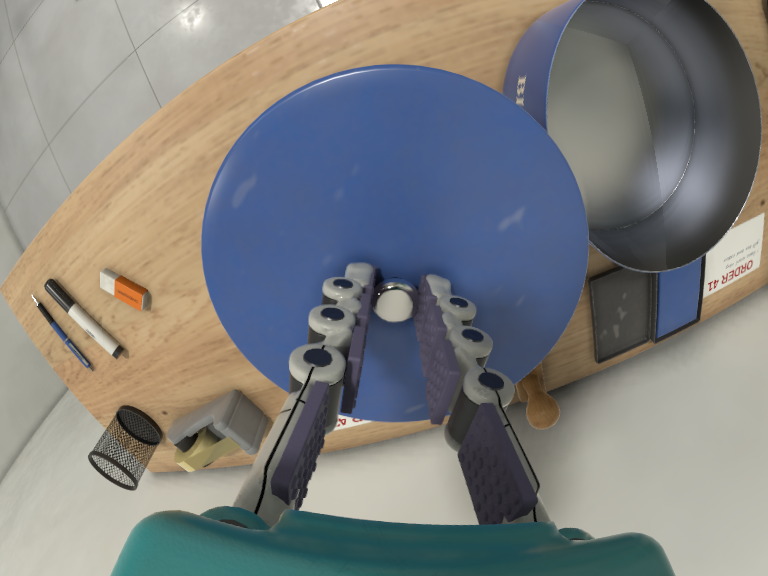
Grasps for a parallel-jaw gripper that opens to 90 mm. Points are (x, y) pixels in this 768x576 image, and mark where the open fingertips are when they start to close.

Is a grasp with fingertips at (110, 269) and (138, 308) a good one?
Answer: No

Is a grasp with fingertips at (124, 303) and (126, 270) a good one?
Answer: Yes

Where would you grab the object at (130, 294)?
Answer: [[99, 257], [150, 319]]

